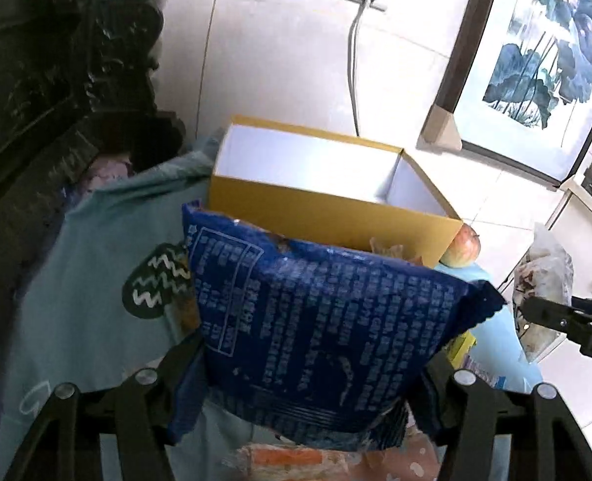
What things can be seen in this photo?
Blue packet, open yellow box, apple, framed picture, cable, cloth, black grippers
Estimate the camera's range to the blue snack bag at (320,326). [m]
0.080 m
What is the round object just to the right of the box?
An apple
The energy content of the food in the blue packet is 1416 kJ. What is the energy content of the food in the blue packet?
The energy content of the food in the blue packet is 1416 kJ.
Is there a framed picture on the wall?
Yes, a framed picture hangs on the wall.
